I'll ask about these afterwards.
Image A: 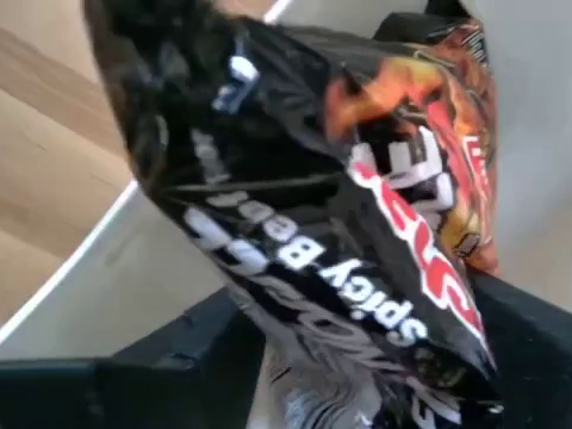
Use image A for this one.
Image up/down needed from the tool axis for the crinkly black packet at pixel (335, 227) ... up
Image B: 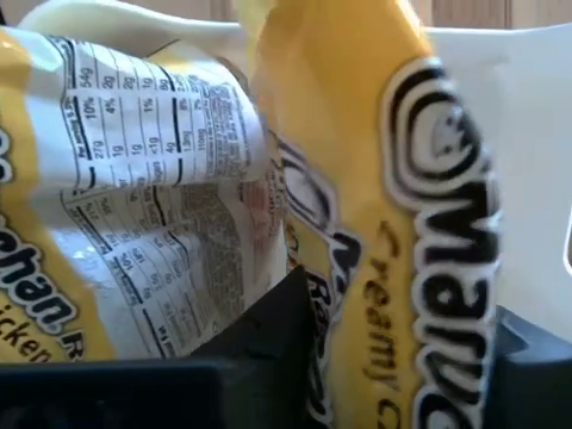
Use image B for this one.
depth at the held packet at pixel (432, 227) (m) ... 0.056
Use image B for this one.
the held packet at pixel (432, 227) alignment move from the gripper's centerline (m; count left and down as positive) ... (-0.004, -0.034)
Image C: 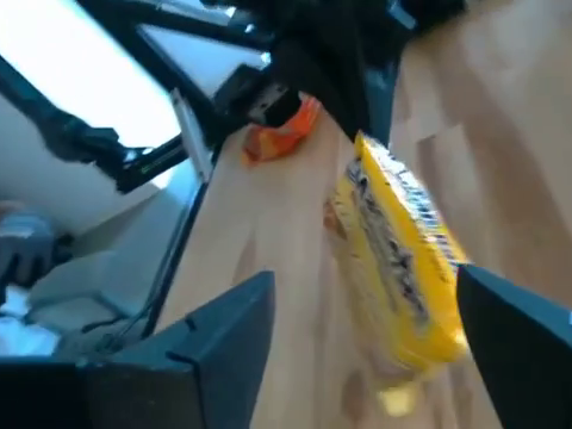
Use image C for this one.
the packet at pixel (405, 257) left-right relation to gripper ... right
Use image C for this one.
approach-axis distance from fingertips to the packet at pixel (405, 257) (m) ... 0.063
